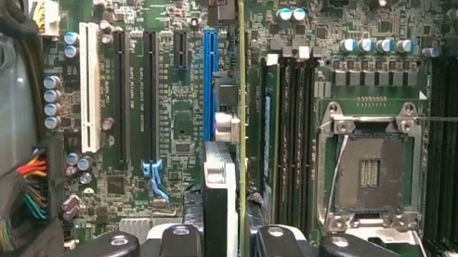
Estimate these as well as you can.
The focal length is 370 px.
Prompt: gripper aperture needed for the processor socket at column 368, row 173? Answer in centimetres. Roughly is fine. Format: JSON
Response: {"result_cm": 8}

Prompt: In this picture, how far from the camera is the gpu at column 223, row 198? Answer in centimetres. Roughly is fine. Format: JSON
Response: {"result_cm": 12}

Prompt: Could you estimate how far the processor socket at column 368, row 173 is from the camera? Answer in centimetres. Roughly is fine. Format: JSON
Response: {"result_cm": 26}

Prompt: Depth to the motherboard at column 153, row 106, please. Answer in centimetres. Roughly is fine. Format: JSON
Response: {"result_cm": 25}

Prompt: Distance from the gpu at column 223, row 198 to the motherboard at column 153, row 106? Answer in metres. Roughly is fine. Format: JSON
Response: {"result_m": 0.14}

